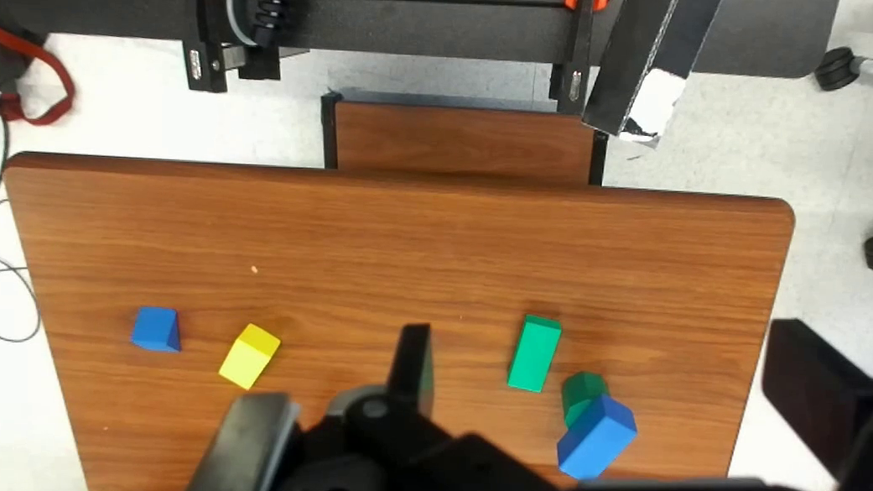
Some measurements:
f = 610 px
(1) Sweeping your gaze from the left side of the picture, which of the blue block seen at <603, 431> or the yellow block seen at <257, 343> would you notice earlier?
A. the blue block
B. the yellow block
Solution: B
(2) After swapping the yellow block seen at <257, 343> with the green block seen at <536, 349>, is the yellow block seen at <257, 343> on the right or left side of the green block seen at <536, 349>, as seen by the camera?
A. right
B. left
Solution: A
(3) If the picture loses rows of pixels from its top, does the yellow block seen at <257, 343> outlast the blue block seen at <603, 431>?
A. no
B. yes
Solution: A
